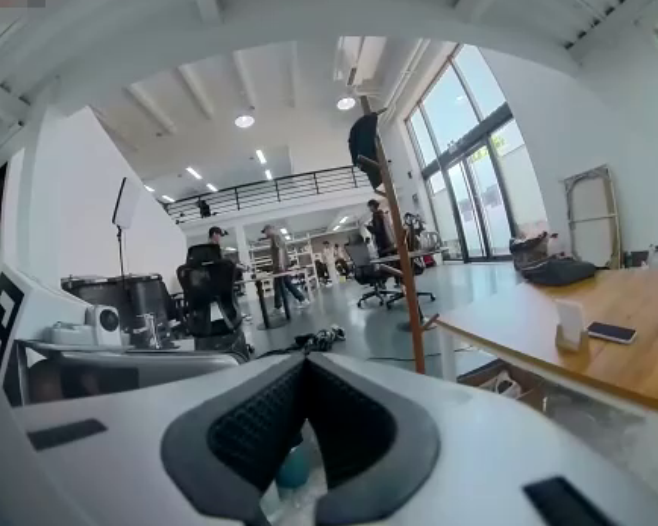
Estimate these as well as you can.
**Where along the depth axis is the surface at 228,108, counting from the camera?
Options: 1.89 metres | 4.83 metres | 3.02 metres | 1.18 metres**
4.83 metres

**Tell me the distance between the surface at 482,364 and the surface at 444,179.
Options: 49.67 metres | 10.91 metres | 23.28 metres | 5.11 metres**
5.11 metres

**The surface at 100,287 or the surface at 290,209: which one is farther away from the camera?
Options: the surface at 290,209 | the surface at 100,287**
the surface at 290,209

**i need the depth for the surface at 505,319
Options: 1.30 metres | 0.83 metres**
0.83 metres

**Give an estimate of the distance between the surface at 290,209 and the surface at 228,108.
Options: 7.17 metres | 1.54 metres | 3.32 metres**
3.32 metres

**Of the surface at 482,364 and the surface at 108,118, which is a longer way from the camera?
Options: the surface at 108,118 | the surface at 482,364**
the surface at 108,118

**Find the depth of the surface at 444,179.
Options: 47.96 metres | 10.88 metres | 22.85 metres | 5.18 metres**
5.18 metres

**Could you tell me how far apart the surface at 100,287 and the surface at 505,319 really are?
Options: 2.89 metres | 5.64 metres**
2.89 metres

